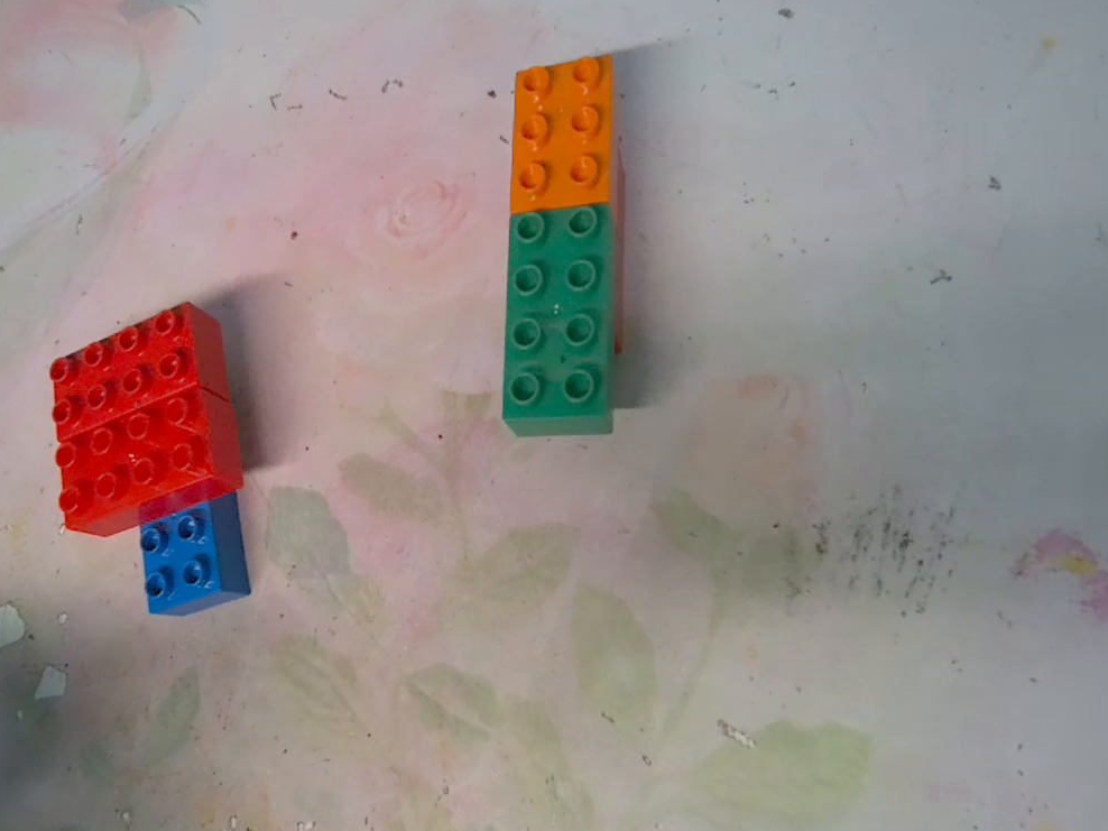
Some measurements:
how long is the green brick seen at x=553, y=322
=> 66 mm
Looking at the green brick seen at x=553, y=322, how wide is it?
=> 32 mm
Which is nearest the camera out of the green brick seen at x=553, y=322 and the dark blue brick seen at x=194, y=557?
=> the green brick
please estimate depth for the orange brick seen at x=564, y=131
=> 241 mm
